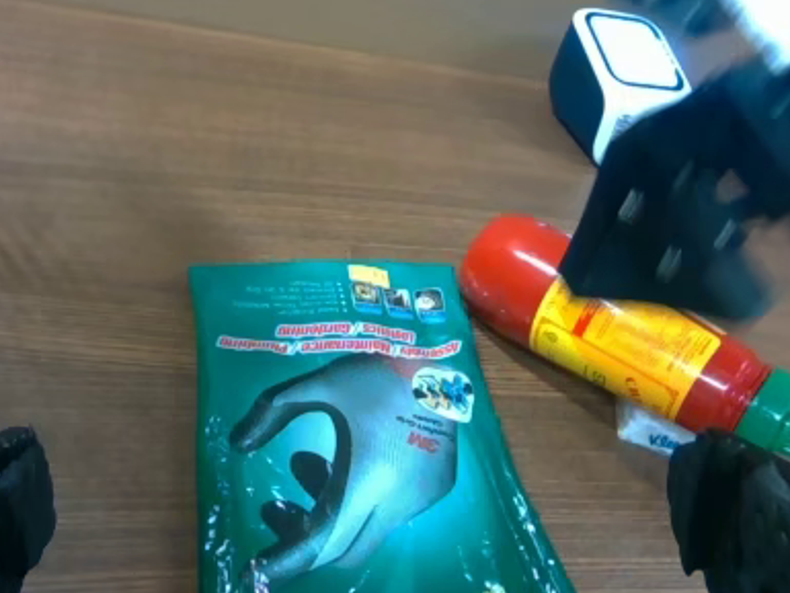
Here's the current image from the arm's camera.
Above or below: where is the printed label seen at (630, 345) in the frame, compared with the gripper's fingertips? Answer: Above
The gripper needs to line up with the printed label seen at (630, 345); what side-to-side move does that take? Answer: 4.5 inches right
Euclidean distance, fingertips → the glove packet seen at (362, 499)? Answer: About 6.4 inches
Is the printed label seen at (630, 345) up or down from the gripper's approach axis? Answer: Down
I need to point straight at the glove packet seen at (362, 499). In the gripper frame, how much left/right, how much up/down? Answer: 0.1 inches left / 4.9 inches down
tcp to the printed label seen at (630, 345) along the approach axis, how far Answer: About 6.7 inches
